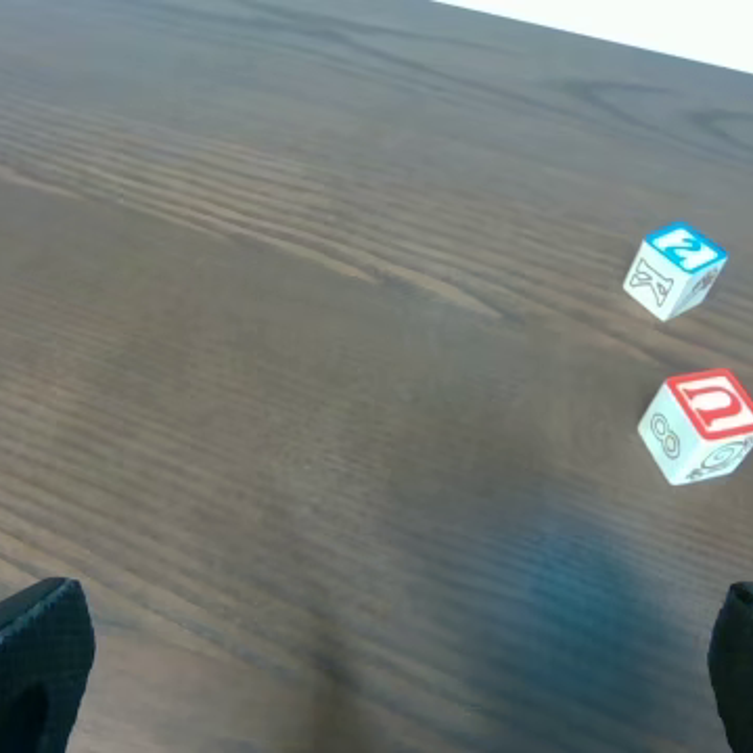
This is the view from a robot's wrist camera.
Operator: lateral offset of the block seen at (705,425) from the gripper fingers? (in m)
Robot: 0.113 m to the right to line up with the block seen at (705,425).
Operator: Current distance from fingertips to the cube seen at (680,260)? (in m)
Robot: 0.263 m, roughly.
Operator: how far do I still have to push forward to be even with the block seen at (705,425)
(in m)
Robot: 0.142 m.
